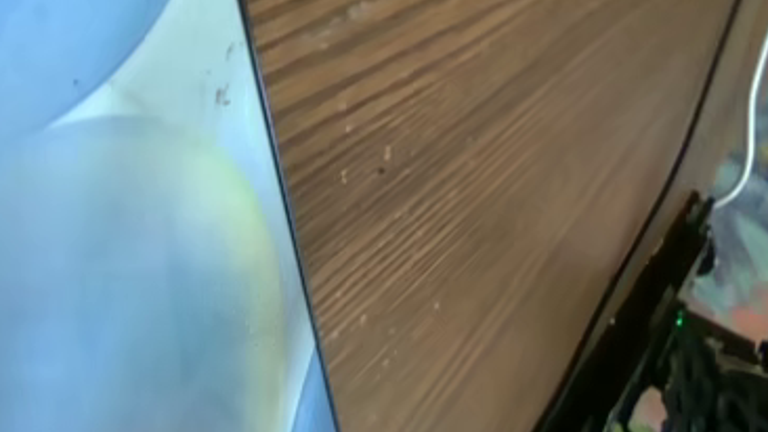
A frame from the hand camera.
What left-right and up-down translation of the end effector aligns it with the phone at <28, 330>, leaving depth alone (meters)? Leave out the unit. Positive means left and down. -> +0.040, -0.020
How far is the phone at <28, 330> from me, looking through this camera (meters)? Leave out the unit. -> 0.072
